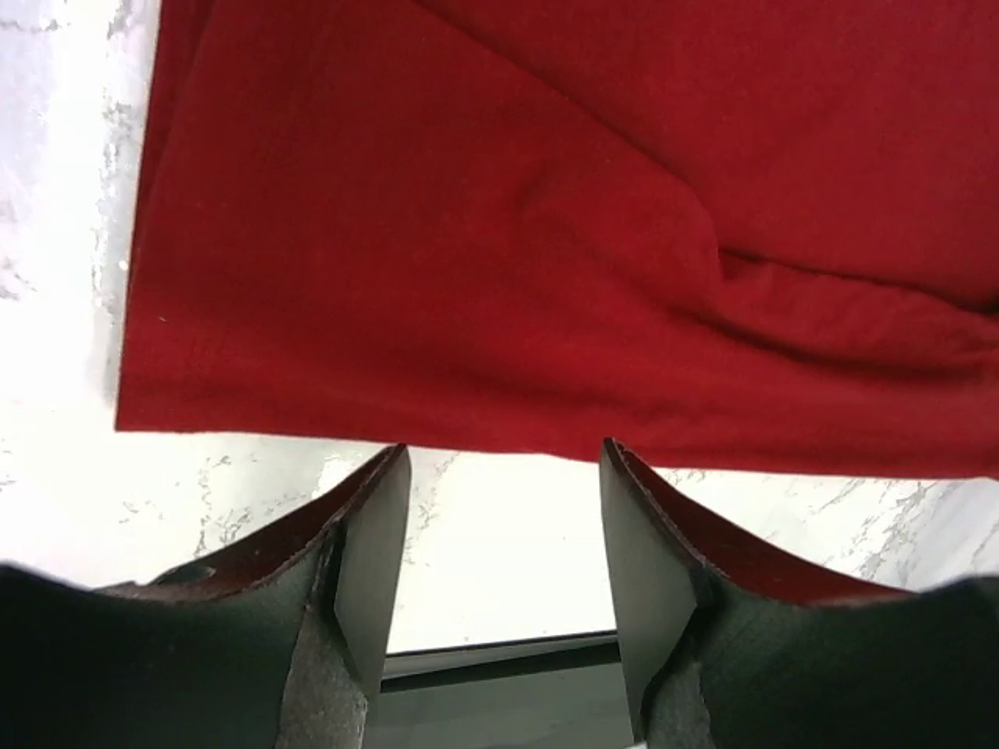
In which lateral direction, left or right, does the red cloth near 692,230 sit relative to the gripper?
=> right
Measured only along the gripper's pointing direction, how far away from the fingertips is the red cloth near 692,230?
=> 4.0 in
